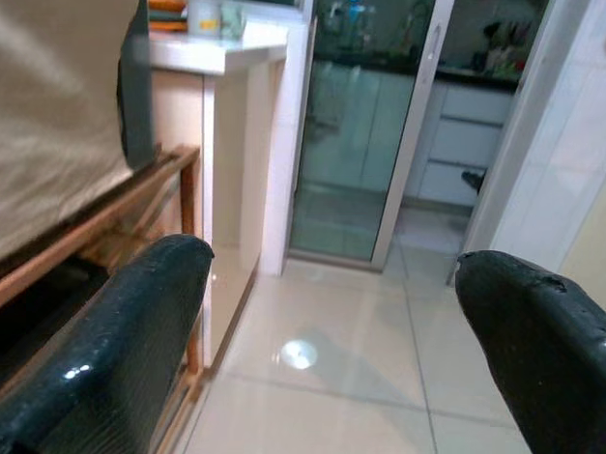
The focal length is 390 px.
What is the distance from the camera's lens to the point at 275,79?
3.477 feet

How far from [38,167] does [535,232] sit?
124.9cm

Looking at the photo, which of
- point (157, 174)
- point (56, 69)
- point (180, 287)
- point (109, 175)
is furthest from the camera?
point (157, 174)

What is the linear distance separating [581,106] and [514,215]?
332mm

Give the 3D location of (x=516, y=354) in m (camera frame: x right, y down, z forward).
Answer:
(0.043, 0.025, 0.078)

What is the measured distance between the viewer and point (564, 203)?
111.5 centimetres

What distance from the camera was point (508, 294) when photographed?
0.261 ft

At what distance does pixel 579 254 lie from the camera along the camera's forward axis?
1136mm

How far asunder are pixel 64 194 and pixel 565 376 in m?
0.419

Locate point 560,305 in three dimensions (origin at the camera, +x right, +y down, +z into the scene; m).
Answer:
(0.045, 0.014, 0.068)

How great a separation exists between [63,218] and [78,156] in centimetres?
6.4

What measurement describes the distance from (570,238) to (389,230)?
54.7 centimetres

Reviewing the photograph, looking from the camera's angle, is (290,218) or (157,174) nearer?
(157,174)

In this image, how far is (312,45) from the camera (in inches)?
43.20

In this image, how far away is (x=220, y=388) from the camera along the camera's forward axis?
0.958m

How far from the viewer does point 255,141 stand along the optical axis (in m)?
0.978

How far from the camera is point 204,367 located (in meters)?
0.914

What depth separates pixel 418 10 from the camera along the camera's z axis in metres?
1.108

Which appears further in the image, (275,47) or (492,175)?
(492,175)

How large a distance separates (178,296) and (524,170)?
1.217m

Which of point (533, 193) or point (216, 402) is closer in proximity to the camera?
point (216, 402)

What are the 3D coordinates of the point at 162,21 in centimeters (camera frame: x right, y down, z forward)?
(-31.7, -46.4, 87.3)

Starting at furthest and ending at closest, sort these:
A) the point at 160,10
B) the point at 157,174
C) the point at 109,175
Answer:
1. the point at 160,10
2. the point at 157,174
3. the point at 109,175
